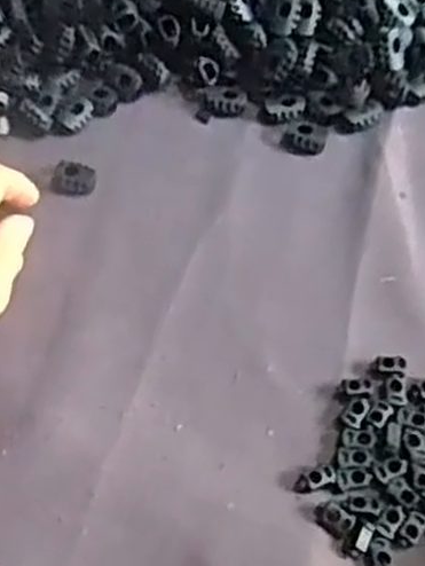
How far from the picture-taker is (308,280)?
1.437 feet

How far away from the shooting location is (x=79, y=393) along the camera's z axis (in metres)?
0.38

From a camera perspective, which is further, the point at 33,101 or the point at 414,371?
the point at 33,101

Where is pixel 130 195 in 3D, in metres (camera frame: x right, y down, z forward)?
(-0.043, -0.044, 0.460)

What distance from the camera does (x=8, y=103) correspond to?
0.47 meters

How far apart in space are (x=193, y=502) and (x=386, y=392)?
0.10m

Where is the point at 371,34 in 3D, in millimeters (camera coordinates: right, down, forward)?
(84, -131, 500)

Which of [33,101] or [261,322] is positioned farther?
[33,101]

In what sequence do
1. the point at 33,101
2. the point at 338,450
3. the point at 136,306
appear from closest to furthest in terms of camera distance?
the point at 338,450 → the point at 136,306 → the point at 33,101

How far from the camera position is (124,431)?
1.230 feet

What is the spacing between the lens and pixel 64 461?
1.184 ft

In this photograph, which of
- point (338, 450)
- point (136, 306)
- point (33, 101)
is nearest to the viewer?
point (338, 450)

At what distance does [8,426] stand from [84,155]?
0.546ft

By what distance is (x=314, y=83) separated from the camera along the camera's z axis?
1.622 feet

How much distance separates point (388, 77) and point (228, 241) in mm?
132

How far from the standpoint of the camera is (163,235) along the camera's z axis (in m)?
0.45

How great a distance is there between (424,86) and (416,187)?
0.219 ft

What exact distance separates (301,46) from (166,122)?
82mm

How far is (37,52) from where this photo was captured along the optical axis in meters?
0.49

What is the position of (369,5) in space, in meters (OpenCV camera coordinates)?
(0.083, -0.148, 0.507)

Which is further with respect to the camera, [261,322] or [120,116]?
[120,116]

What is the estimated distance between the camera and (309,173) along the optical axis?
0.47 meters

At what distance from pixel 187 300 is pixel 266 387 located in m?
0.06
